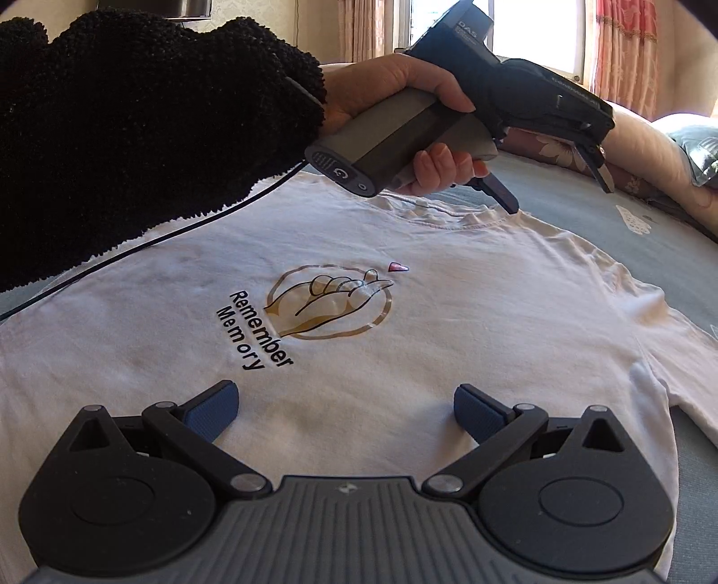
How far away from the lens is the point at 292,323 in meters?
0.193

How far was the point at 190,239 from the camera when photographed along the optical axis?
27.9 centimetres

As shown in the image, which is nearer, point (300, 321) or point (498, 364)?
point (498, 364)

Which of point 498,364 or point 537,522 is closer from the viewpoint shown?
point 537,522

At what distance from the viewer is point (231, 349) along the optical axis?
17.6 cm

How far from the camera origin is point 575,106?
5.99 inches

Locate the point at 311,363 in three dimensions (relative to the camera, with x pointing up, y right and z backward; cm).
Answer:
(-2.8, -1.8, -16.9)

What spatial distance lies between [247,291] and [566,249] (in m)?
0.287

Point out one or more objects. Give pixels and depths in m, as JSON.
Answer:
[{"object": "white T-shirt", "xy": [448, 322], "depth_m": 0.193}]

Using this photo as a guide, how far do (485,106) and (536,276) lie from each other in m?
0.135

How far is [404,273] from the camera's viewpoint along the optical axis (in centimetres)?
23.8

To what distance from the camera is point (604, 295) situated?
213 mm

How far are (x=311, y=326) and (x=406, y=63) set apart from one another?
0.170 m

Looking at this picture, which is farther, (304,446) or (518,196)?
(518,196)

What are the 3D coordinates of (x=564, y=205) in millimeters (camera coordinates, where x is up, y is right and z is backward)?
(149, 311, -392)

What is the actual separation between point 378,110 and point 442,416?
0.163 meters

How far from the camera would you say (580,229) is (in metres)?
0.321

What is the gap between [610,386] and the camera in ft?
0.474
